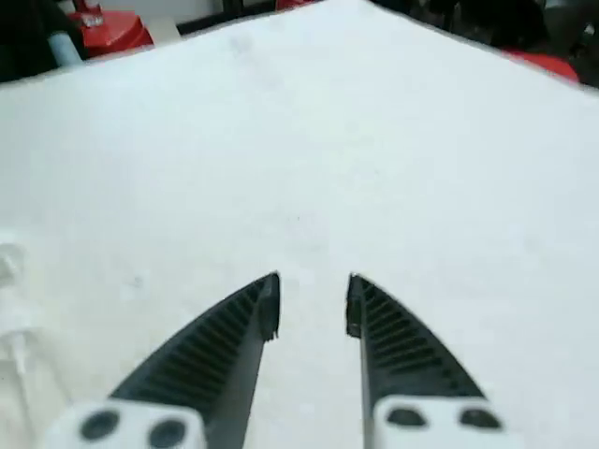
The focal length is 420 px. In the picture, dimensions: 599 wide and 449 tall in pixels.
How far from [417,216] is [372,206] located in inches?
1.18

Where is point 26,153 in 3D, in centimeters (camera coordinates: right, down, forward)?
(-22.1, -5.6, 33.2)

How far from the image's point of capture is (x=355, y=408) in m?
0.20

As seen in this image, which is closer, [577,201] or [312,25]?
[577,201]

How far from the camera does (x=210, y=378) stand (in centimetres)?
8.8

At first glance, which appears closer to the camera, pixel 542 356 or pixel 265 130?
pixel 542 356

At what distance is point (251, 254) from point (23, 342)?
12.5 cm

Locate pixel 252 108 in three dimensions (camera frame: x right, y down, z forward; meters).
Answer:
(-0.048, -0.100, 0.360)

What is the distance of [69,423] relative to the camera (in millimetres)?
70

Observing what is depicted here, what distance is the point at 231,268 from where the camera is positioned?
0.25 meters

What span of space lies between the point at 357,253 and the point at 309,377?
0.259 ft

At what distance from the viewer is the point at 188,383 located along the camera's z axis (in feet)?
0.28

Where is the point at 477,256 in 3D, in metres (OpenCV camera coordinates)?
(0.101, 0.019, 0.251)

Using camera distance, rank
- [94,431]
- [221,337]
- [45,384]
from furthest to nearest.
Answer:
[45,384] → [221,337] → [94,431]

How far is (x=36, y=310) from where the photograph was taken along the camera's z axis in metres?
0.23

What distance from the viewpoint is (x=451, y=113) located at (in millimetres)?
350

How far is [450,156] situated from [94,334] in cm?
25.9

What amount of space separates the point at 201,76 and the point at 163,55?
0.07 metres

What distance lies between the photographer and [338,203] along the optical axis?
0.920 ft

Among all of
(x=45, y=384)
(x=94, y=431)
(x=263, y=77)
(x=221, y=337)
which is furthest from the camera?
(x=263, y=77)

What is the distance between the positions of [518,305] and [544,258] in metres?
0.04

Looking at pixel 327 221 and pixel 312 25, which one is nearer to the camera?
pixel 327 221

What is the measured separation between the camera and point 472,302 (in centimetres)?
23.1
